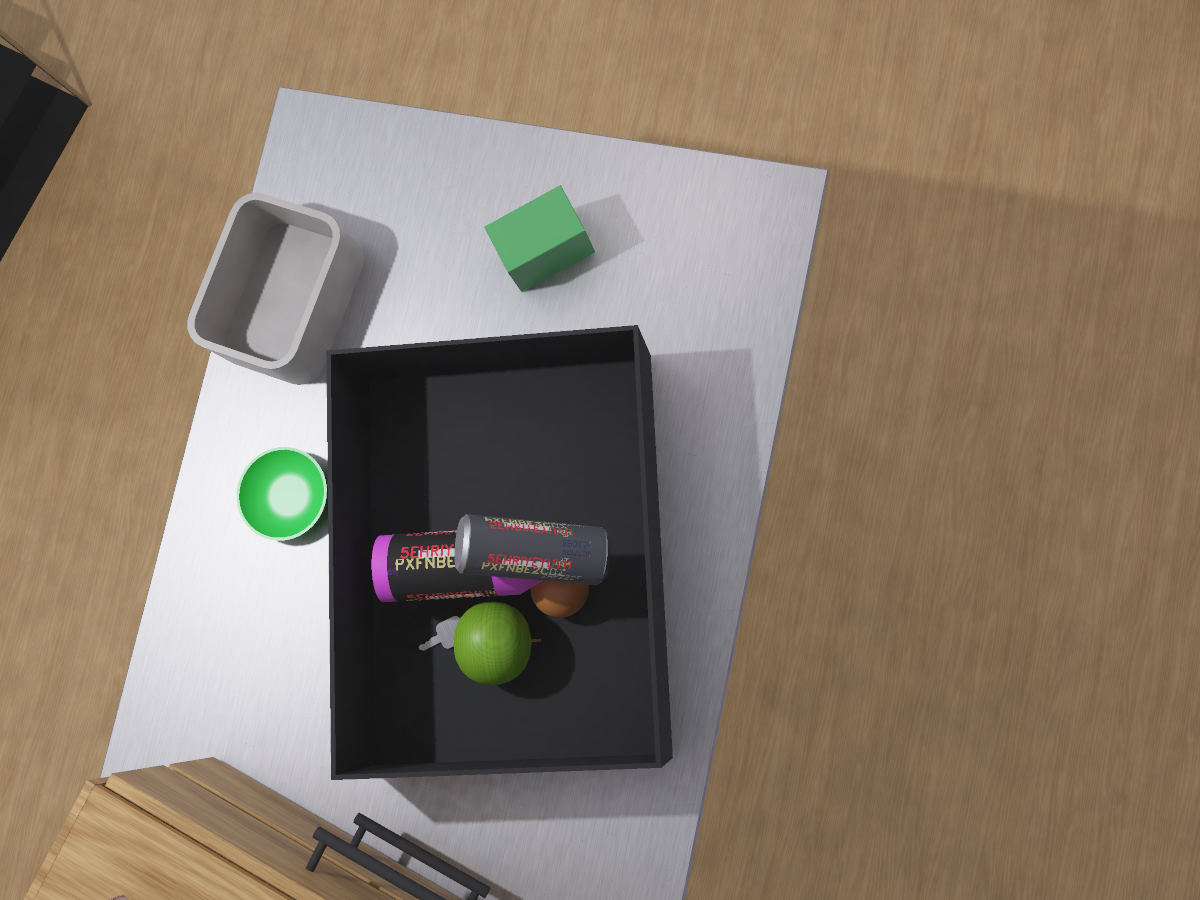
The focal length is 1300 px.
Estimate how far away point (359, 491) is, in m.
1.300
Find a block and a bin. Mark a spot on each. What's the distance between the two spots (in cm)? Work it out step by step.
Block: pixel (540, 239), depth ≈ 128.5 cm
Bin: pixel (276, 288), depth ≈ 138.8 cm
Offset in the image plane ≈ 28.9 cm
Depth offset = 138.8 − 128.5 = 10.3 cm
Straight-line distance = √(offset in the image plane² + depth offset²) = √(28.9² + 10.3²) = 30.7 cm
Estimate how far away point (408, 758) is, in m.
1.287
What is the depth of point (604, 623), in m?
1.281
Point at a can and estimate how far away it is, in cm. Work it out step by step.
Pixel: (531, 550)
Opposite edges: (455, 543), (609, 557)
Span in the image = √((609 − 455)² + (557 − 543)²) = 155 px
Actual span ≈ 13.8 cm
Distance = focal length × actual span ÷ span in the image = 1300 × 13.8 ÷ 155 = 115.7 cm
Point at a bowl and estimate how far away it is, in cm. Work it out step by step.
Pixel: (281, 493)
Opposite edges: (281, 447), (281, 540)
Span in the image = 540 − 447 = 93 px
Actual span ≈ 9.6 cm
Distance = focal length × actual span ÷ span in the image = 1300 × 9.6 ÷ 93 = 134.2 cm
